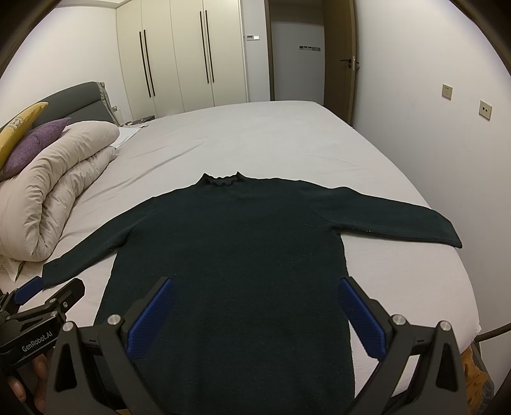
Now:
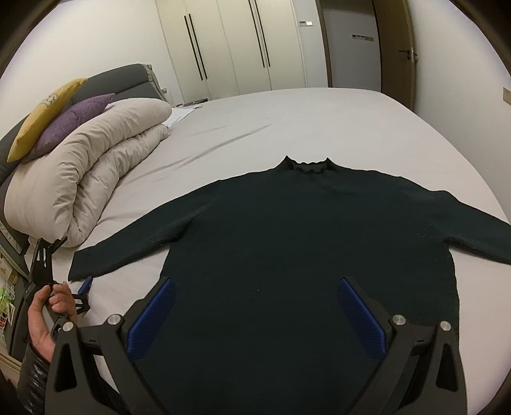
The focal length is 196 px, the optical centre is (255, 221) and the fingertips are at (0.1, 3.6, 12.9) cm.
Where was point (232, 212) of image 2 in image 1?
[160, 221]
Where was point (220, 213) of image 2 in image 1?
[151, 222]
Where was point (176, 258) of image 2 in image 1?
[121, 260]
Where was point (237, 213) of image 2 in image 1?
[163, 221]
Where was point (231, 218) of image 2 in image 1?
[159, 225]
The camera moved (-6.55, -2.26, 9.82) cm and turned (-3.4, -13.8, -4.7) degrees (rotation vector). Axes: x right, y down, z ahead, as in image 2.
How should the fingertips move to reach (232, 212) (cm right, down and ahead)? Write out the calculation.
Match in image 1: (160, 221)
Lens distortion: too large to triangulate
Estimated depth ≈ 32.0 cm
Right of the camera = (x - centre x) × depth / focal length = (232 - 255) × 32.0 / 196 = -3.8 cm
Down from the camera = (y - centre y) × depth / focal length = (212 - 221) × 32.0 / 196 = -1.5 cm
Offset = (right, down, depth) - fingertips = (-3.8, -1.5, 32.0) - (0.1, 3.6, 12.9) = (-3.9, -5.1, 19.1) cm
Is that point where the fingertips would close? no
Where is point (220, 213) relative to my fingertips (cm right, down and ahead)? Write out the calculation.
Match in image 1: (151, 222)
Lens distortion: too large to triangulate
Estimated depth ≈ 32.7 cm
Right of the camera ≈ -6.0 cm
Down from the camera ≈ -1.4 cm
Offset = (right, down, depth) - fingertips = (-6.0, -1.4, 32.7) - (0.1, 3.6, 12.9) = (-6.1, -5.0, 19.8) cm
Is that point where the fingertips would close? no
